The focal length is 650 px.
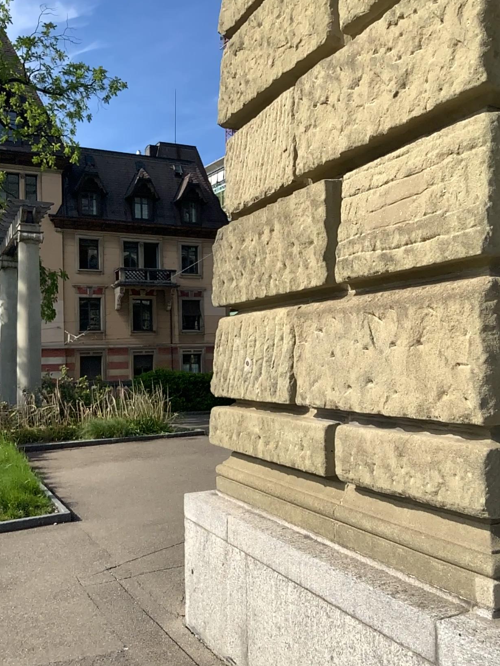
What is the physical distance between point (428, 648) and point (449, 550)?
0.99 ft

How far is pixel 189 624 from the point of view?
11.7 ft

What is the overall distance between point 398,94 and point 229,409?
182 cm

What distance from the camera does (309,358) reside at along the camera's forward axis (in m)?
2.76

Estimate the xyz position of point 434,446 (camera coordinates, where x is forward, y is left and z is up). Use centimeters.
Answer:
(211, -59, -37)

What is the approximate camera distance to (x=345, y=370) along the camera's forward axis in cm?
252

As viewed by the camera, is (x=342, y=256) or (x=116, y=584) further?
(x=116, y=584)

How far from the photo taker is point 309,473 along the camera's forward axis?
282 cm

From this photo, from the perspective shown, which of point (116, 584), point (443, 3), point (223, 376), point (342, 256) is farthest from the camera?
point (116, 584)

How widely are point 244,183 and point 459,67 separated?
153 centimetres

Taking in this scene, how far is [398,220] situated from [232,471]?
5.61 ft

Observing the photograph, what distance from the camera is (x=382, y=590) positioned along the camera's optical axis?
7.24 feet

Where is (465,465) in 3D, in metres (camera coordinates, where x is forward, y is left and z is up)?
(2.00, -0.66, -0.40)

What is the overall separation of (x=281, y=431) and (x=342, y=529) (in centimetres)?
57

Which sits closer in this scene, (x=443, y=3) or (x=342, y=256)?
(x=443, y=3)

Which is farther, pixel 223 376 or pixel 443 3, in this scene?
pixel 223 376

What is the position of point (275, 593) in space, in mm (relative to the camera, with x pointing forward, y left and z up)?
(2737, -106, -1091)

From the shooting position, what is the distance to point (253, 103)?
11.3 feet

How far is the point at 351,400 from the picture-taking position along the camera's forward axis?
8.12ft

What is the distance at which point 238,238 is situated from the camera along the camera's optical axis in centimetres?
340

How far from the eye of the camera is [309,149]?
2.81 m

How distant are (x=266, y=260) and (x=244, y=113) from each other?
3.13 feet

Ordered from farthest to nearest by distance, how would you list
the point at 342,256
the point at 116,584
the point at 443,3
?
the point at 116,584, the point at 342,256, the point at 443,3
